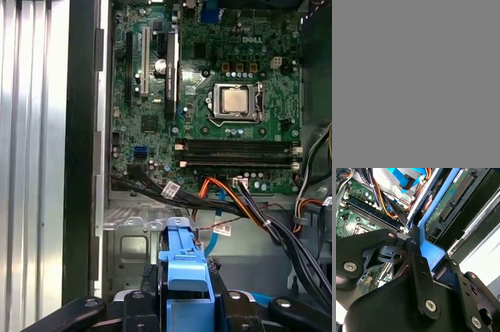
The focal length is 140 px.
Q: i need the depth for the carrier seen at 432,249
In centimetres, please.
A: 13.0 cm
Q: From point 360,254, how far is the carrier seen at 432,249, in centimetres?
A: 7.1 cm
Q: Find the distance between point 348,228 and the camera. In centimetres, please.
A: 35.6 cm
